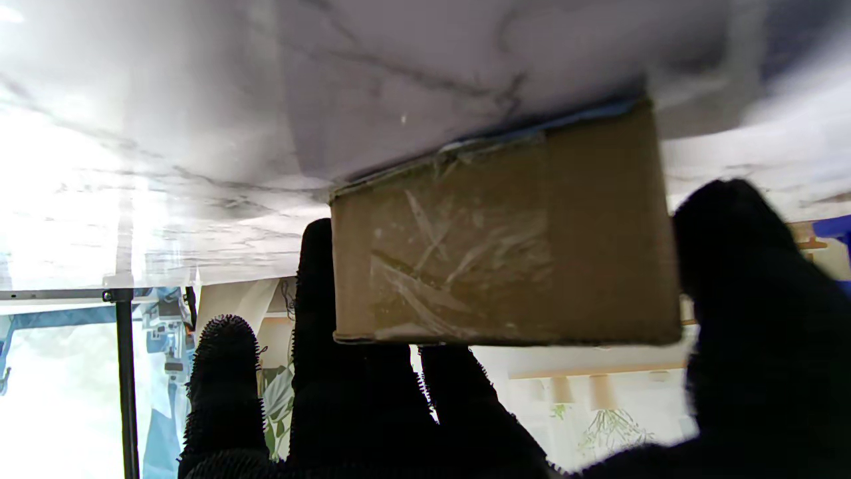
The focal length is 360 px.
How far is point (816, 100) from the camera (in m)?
0.075
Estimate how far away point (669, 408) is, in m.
0.525
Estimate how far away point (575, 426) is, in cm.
54.5
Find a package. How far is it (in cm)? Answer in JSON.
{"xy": [503, 240], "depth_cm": 6.9}
